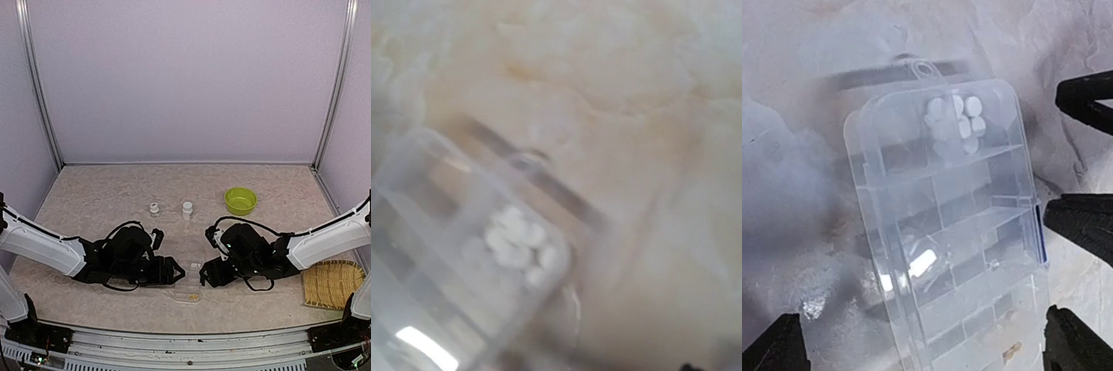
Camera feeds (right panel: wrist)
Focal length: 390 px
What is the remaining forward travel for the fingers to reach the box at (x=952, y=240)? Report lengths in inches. 2in.
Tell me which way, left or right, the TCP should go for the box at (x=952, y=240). Right.
